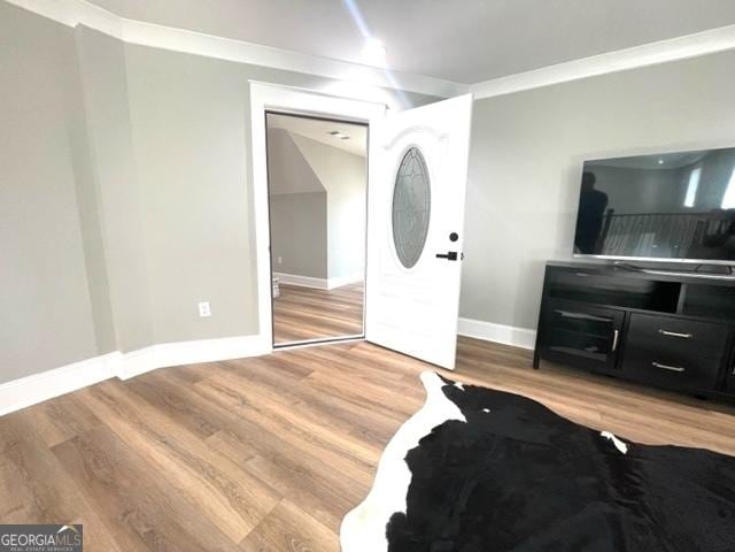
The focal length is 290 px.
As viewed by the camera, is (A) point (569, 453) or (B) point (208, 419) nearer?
(A) point (569, 453)

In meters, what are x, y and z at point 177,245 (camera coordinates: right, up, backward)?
(-1.44, 0.23, -2.22)

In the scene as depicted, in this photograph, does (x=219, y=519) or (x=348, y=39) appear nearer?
(x=219, y=519)

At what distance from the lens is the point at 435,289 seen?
7.57 feet

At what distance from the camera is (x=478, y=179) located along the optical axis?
2893 mm

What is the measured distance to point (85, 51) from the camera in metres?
1.79

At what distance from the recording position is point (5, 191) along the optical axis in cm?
165

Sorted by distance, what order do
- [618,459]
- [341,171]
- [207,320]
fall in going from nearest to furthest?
[618,459] < [207,320] < [341,171]

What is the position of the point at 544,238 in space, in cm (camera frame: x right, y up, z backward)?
(158, 33, -261)

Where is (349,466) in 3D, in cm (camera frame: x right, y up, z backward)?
(-8, -90, -139)

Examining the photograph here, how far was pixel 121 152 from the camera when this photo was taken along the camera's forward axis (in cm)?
198

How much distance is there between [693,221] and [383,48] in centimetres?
240

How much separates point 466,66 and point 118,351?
3475 millimetres

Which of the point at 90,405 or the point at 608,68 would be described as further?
the point at 608,68

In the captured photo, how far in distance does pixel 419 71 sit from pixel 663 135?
188 centimetres

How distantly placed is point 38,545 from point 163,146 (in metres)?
2.17

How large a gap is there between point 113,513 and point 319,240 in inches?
160

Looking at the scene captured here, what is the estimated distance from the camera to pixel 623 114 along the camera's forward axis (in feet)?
7.32

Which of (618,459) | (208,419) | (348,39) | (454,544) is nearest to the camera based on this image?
(454,544)

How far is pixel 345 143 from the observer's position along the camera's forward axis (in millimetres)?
4320

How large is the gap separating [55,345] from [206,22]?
90.1 inches

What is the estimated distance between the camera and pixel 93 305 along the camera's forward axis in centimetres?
203

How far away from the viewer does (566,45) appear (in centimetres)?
206
